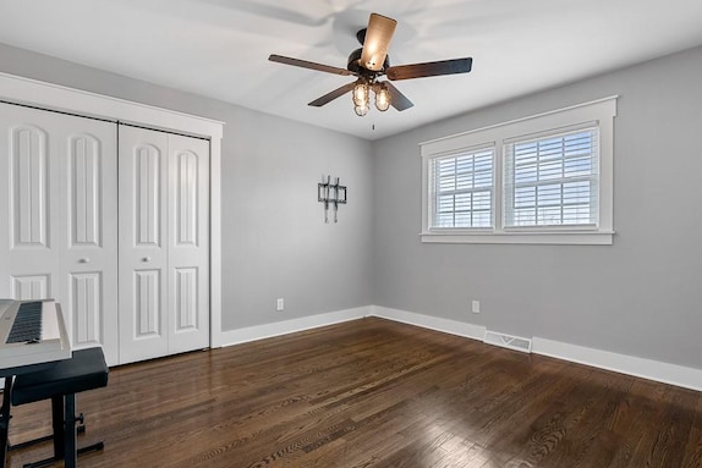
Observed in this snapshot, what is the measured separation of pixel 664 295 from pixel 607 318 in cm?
45

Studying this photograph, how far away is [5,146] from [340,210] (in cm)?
327

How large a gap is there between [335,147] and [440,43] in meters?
2.32

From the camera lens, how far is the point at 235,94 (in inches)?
141

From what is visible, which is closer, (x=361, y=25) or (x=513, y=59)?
(x=361, y=25)

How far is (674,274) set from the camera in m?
2.81

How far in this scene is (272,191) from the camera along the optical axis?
4.16m

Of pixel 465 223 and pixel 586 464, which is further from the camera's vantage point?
pixel 465 223

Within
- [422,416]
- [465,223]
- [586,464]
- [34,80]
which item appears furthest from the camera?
[465,223]

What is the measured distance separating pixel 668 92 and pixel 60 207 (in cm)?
482

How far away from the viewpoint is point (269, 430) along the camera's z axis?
2091 millimetres

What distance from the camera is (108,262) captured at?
3067mm

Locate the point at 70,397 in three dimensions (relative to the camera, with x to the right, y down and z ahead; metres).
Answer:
(-1.23, 0.72, 1.57)

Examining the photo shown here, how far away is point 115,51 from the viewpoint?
276 centimetres

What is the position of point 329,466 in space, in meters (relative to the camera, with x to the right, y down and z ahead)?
(-0.11, 1.15, 1.77)

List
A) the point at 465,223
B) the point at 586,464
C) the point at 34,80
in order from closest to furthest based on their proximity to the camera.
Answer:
1. the point at 586,464
2. the point at 34,80
3. the point at 465,223

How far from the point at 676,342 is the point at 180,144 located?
4.51 meters

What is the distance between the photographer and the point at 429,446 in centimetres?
195

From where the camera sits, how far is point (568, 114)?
3.37 m

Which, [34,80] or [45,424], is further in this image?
[34,80]

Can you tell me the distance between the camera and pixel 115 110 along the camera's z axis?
3.08 meters

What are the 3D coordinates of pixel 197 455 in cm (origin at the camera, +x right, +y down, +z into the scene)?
(-79, 115, 185)

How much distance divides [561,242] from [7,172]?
4549 mm
